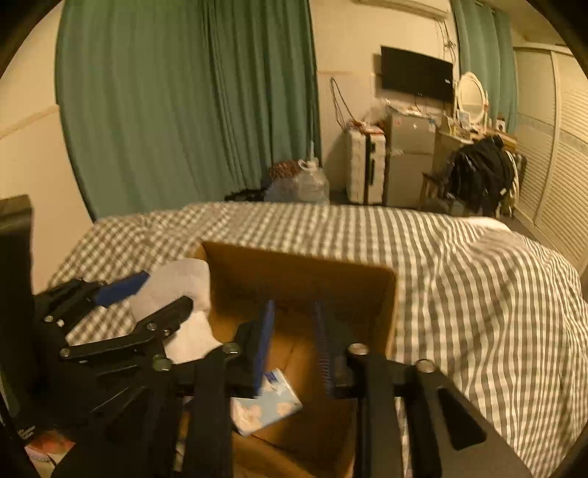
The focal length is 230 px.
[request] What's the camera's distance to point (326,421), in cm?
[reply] It's roughly 18.1 cm from the lens.
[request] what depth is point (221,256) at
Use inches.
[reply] Looks like 10.2 in.
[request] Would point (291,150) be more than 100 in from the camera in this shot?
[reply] no
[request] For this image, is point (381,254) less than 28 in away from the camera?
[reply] yes
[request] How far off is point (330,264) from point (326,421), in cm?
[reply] Close to 16.5 cm.
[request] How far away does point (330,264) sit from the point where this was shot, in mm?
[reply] Point (330,264) sits about 207 mm away.
